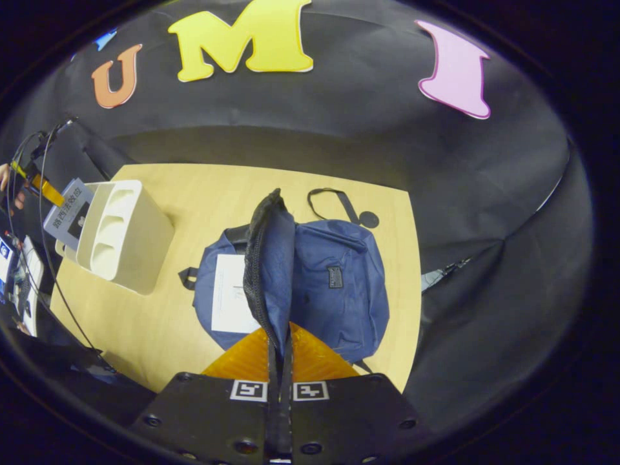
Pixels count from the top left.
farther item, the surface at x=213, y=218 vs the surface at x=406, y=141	The surface at x=213, y=218
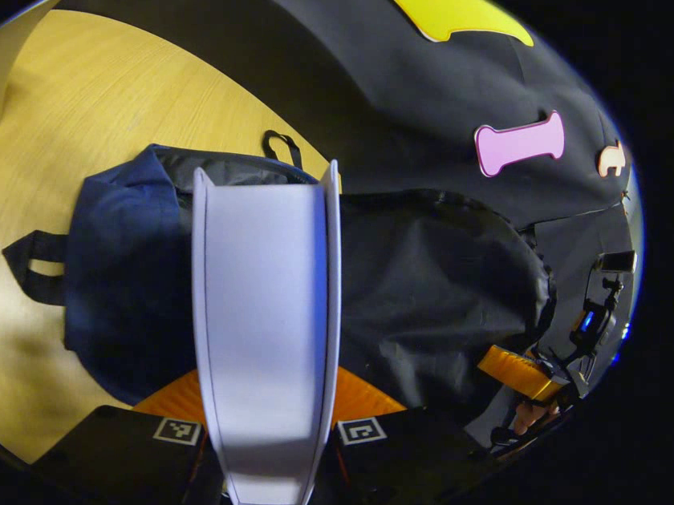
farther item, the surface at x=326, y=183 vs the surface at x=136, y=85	The surface at x=136, y=85
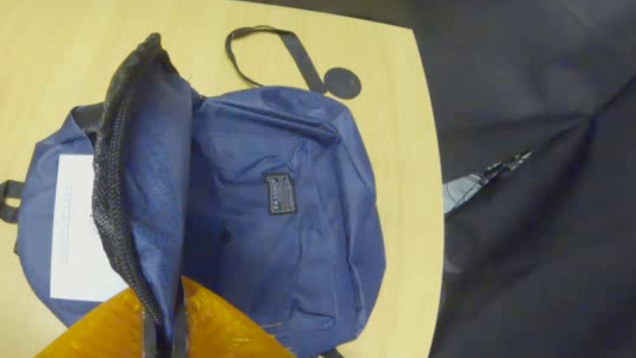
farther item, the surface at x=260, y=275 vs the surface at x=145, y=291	The surface at x=260, y=275
